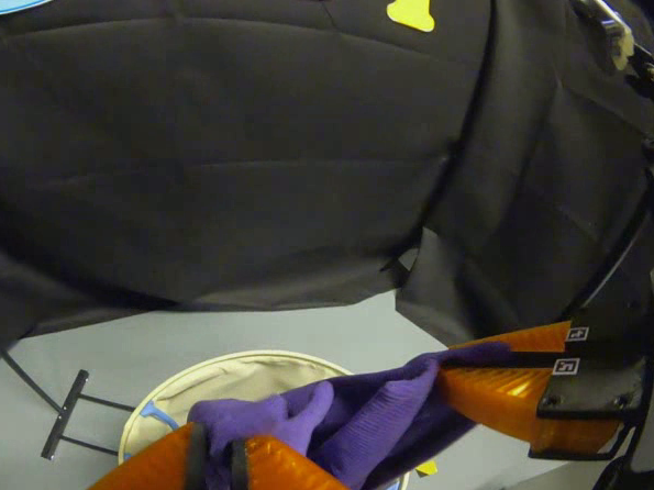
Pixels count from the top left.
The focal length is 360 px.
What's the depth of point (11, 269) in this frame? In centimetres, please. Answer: Approximately 59.1 centimetres
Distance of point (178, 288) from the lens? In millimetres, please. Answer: Approximately 849 millimetres
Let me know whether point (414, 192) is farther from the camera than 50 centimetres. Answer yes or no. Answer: Yes
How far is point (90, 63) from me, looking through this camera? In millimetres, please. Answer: Approximately 429 millimetres
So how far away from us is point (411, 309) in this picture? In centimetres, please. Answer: Approximately 121.6 centimetres
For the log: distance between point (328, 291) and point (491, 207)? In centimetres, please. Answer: Approximately 60.4 centimetres
